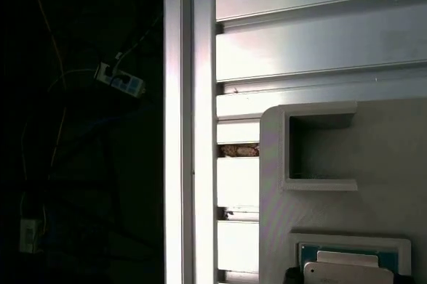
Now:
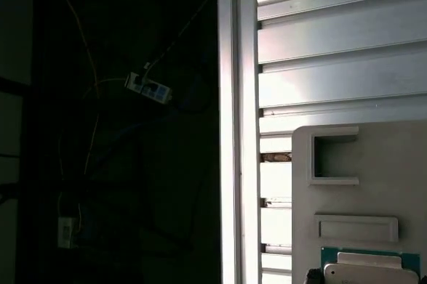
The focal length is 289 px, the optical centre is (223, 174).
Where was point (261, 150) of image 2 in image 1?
[219, 141]
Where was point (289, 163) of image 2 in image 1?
[257, 159]
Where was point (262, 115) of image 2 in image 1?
[222, 93]
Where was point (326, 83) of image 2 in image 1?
[309, 48]
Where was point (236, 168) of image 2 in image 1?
[184, 165]
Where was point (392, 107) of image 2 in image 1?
[399, 80]
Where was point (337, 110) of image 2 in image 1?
[322, 85]
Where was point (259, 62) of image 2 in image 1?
[217, 18]
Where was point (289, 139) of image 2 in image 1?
[256, 124]
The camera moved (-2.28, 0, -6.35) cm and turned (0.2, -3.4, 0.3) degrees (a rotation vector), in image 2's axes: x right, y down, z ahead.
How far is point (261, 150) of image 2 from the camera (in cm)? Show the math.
Same point in image 1: (219, 141)
Lens distortion: small
Corrected for the turn = (219, 141) rotated by (-0.2, 3.4, -0.3) degrees = (236, 142)
Parallax in x = 236 − 261 = -25 px
Pixels from centre = 236 − 223 = 13 px
Depth = (focal length × move right − pixels from centre × move ahead) ÷ parallax = (289 × (-2.28) − 13 × (-6.35)) ÷ (-25) = (-658.92 − (-82.55)) ÷ (-25) = -576.37 ÷ (-25) = 23.1 cm
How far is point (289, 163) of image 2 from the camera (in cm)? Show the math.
Same point in image 1: (257, 159)
Lens distortion: small
Corrected for the turn = (257, 159) rotated by (-0.2, 3.4, -0.3) degrees = (274, 160)
Parallax in x = 274 − 289 = -15 px
Pixels from centre = 274 − 223 = 51 px
Depth = (focal length × move right − pixels from centre × move ahead) ÷ parallax = (289 × (-2.28) − 51 × (-6.35)) ÷ (-15) = (-658.92 − (-323.85)) ÷ (-15) = -335.07 ÷ (-15) = 22.3 cm
